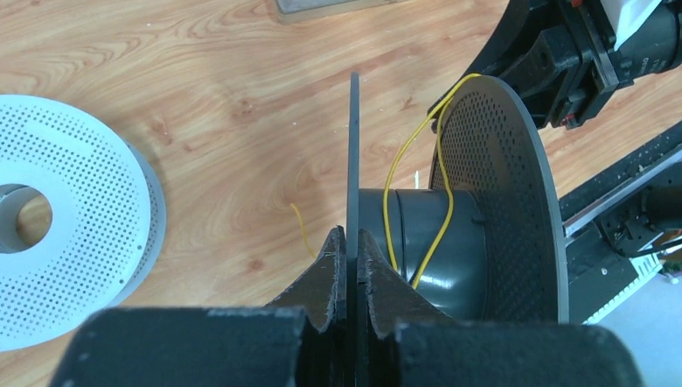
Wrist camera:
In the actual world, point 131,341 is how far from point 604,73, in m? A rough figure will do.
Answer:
About 0.22 m.
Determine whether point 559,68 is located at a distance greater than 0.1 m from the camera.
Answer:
Yes.
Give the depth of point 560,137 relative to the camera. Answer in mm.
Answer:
About 515 mm.
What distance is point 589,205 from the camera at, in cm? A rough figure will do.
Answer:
About 52 cm.
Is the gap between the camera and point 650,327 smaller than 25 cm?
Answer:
No.
